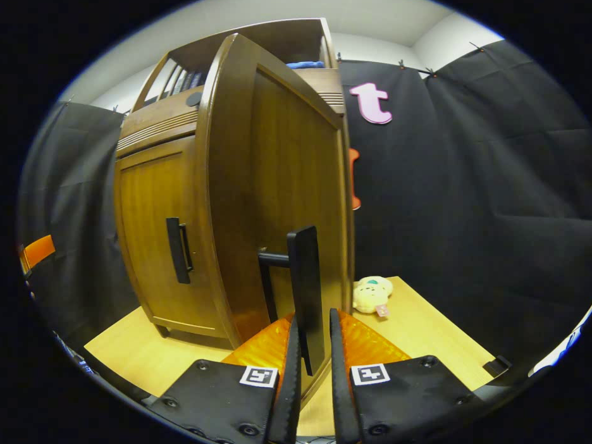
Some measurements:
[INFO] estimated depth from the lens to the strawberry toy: not visible
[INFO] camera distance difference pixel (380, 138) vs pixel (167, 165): 45 centimetres
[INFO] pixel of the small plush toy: (372, 295)
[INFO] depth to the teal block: not found
